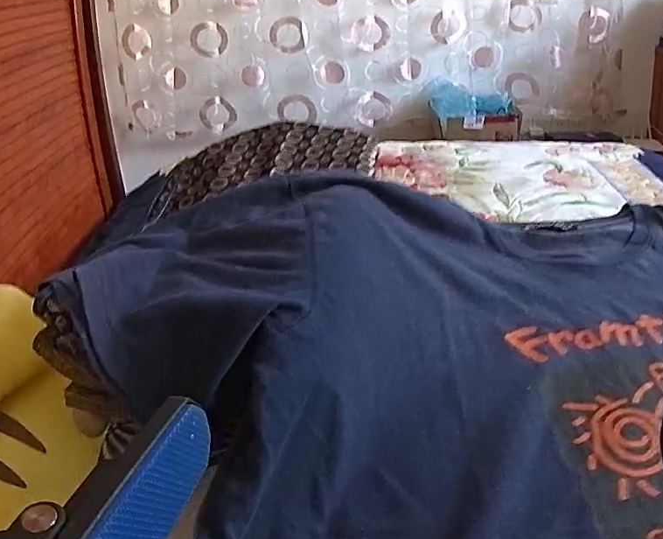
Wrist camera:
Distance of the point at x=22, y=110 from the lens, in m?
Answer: 0.893 metres
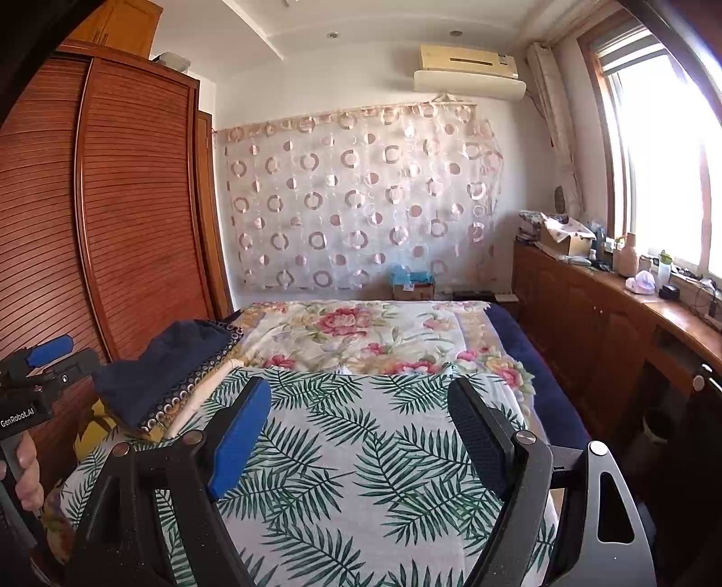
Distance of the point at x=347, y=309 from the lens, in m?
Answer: 1.452 metres
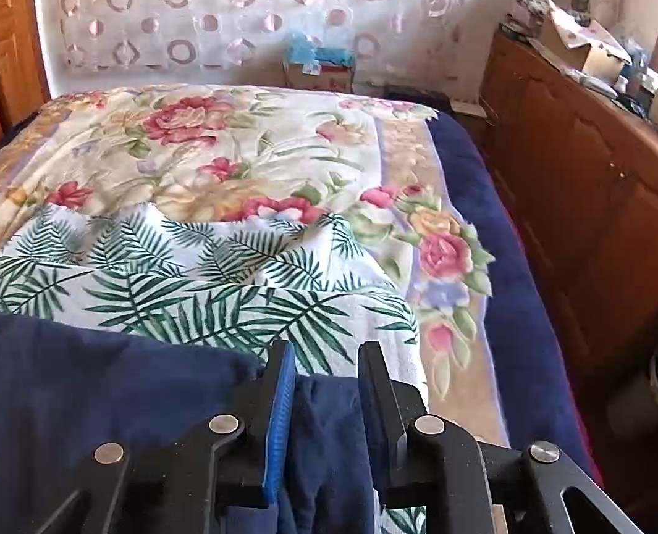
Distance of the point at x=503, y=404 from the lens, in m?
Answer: 0.472 metres
